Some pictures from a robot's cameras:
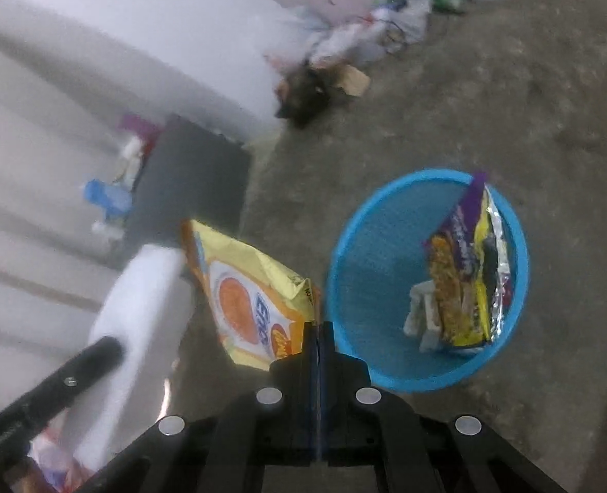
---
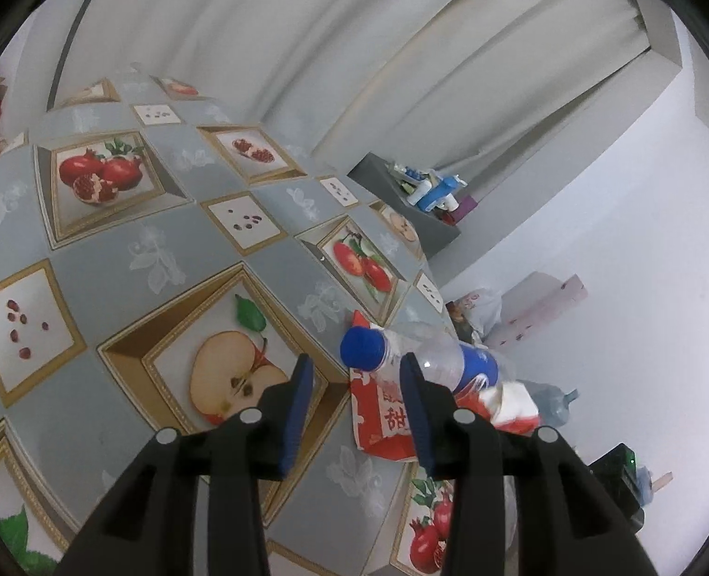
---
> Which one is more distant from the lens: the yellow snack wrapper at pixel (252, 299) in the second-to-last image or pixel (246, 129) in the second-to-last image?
That's pixel (246, 129) in the second-to-last image.
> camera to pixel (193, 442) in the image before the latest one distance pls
That's 6.5 cm.
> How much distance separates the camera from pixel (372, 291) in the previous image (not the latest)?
38.8 cm or so.
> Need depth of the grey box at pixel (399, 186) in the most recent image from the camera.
Around 103.4 cm.
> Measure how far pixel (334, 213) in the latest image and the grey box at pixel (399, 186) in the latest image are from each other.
My estimate is 74.8 cm.
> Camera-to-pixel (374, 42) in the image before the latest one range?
Somewhere near 79.6 cm.
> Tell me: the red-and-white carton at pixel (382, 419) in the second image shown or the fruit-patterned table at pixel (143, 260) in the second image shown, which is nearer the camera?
The fruit-patterned table, it seems.
